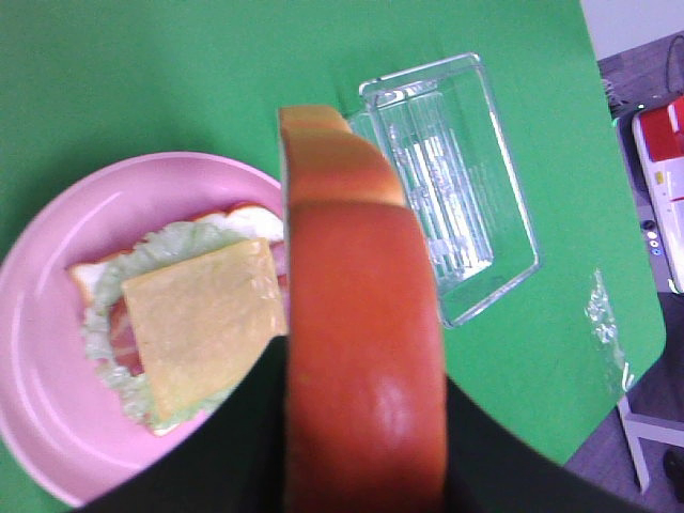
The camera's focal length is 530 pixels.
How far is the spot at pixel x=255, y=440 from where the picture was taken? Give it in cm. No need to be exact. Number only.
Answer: 8
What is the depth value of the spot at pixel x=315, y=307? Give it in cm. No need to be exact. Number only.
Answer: 7
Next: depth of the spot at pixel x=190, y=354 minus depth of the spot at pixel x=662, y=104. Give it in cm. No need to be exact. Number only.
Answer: -131
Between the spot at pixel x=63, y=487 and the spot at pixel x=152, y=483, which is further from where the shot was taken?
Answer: spot at pixel x=63, y=487
